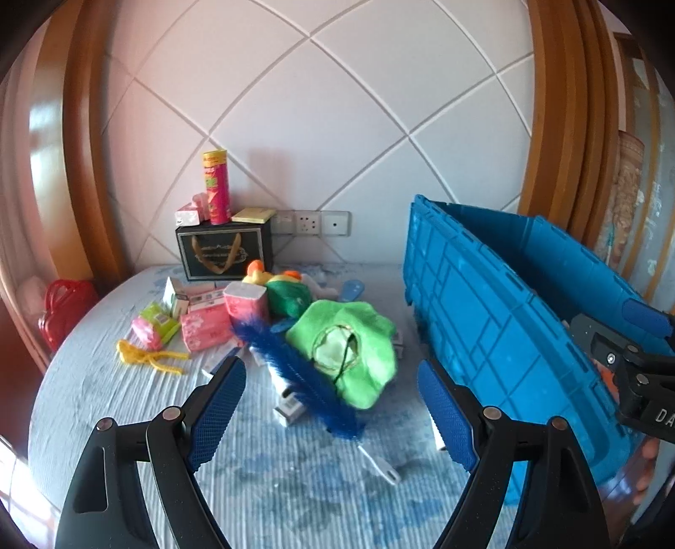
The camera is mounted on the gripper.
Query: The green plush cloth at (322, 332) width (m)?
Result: Something like 0.140 meters.
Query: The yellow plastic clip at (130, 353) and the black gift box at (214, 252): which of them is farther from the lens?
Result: It's the black gift box.
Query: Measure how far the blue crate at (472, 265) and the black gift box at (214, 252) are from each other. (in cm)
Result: Around 66.3 centimeters, point to point.
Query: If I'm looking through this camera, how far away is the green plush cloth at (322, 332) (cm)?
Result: Depth: 45.0 centimeters.
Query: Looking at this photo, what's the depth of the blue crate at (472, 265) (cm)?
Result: Its depth is about 30.2 centimeters.
